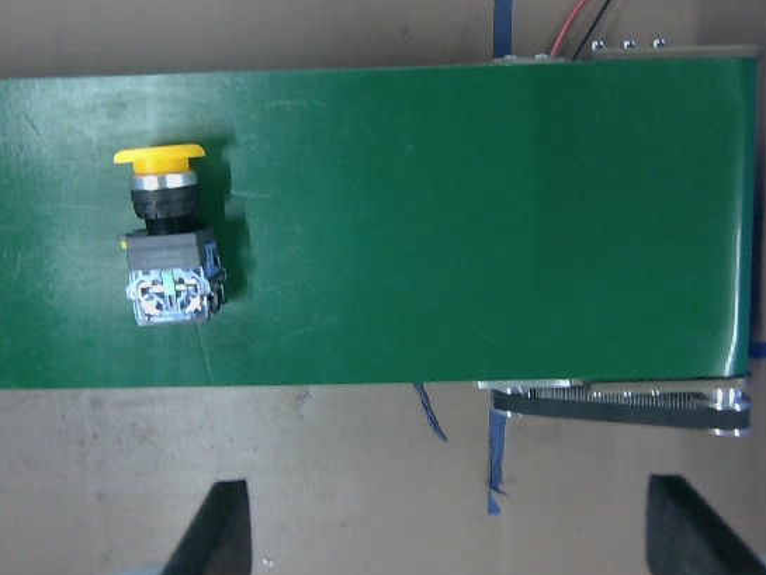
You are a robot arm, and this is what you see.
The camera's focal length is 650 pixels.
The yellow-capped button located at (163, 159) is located 20.8 cm from the end effector's fingertips.
